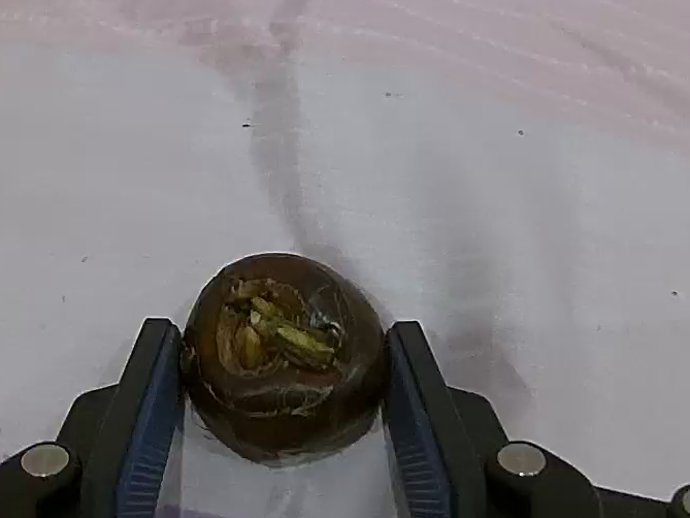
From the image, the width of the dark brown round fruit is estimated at 1.4 inches.
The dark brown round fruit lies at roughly 4.0 inches from the camera.
